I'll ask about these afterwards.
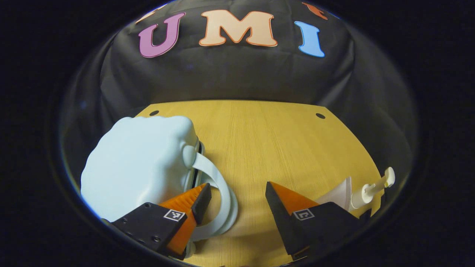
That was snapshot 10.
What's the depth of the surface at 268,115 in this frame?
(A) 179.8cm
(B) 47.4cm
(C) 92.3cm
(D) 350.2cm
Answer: B
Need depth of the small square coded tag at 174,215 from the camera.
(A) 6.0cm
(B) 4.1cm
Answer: A
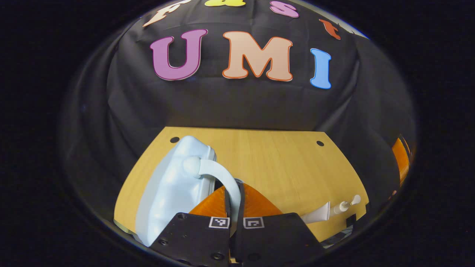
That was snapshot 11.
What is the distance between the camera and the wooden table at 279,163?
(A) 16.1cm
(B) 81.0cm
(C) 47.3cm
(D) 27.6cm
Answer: C
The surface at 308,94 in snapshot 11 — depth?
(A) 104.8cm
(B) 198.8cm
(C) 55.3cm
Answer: C
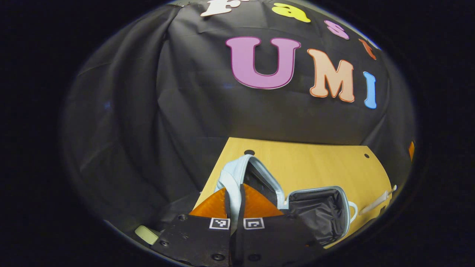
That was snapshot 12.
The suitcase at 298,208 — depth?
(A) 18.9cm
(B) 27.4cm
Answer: B
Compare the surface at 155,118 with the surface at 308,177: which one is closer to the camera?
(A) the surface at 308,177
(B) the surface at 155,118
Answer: A
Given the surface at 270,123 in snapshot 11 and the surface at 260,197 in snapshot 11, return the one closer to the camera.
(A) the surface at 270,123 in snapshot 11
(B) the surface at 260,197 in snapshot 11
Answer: B
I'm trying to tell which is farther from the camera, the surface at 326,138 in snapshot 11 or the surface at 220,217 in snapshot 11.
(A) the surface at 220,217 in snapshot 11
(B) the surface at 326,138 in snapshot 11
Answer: B
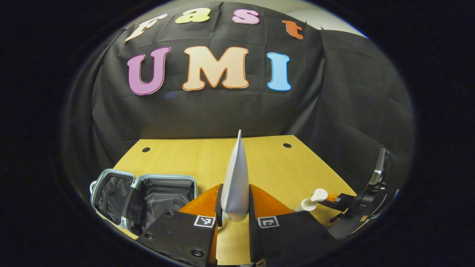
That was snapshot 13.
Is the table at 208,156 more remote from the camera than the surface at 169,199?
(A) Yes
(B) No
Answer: A
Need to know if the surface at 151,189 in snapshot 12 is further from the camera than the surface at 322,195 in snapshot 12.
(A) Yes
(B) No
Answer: A
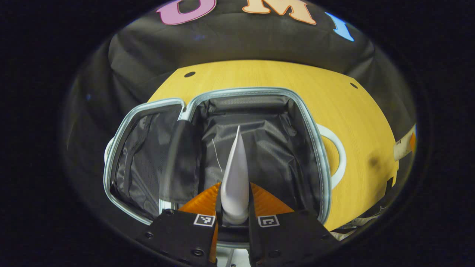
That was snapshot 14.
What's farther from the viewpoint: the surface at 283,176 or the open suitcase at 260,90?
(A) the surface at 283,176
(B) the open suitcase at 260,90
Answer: B
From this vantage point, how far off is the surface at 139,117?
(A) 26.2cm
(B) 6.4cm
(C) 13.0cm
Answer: A
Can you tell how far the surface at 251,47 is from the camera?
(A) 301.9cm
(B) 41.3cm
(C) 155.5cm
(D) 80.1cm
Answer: B
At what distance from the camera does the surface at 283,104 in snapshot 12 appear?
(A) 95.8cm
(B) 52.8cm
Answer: B
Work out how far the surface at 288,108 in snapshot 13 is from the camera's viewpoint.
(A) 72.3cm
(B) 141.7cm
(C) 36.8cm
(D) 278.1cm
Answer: A
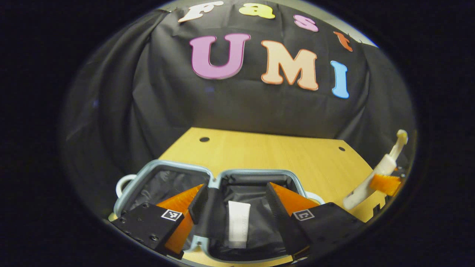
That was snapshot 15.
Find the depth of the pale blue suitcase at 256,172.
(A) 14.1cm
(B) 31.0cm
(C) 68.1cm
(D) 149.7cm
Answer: B
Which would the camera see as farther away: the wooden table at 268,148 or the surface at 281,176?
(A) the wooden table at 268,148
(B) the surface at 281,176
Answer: A
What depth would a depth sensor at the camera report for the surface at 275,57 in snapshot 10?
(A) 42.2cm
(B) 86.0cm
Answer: A
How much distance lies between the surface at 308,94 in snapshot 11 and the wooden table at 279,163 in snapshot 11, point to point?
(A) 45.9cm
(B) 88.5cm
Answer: A
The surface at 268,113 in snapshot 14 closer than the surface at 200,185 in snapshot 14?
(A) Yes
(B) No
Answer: B
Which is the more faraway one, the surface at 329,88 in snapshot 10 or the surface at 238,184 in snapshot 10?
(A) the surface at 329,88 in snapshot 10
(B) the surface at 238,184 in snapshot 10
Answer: A
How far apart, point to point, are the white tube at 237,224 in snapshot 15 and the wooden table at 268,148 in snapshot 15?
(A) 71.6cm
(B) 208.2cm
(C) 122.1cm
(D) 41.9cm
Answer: D
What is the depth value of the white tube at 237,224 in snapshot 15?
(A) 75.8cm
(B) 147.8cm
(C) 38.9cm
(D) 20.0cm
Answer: D
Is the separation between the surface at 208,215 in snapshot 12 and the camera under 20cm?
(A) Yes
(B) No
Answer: A
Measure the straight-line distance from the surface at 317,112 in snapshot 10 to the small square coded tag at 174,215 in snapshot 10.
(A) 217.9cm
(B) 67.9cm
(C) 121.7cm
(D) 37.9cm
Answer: B
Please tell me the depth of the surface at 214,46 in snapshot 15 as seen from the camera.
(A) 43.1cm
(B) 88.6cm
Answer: A
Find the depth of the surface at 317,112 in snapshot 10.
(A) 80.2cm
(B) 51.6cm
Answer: B
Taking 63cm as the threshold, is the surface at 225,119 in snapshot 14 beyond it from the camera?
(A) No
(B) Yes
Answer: A
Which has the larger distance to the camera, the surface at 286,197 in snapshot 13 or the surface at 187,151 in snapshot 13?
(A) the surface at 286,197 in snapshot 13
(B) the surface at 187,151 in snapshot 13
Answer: B
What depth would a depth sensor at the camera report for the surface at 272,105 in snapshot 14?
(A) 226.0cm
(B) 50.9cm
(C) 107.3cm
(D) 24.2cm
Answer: D
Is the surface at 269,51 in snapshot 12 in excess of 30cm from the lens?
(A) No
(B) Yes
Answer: B
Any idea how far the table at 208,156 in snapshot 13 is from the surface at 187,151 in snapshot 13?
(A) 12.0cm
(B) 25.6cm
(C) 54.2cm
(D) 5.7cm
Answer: A
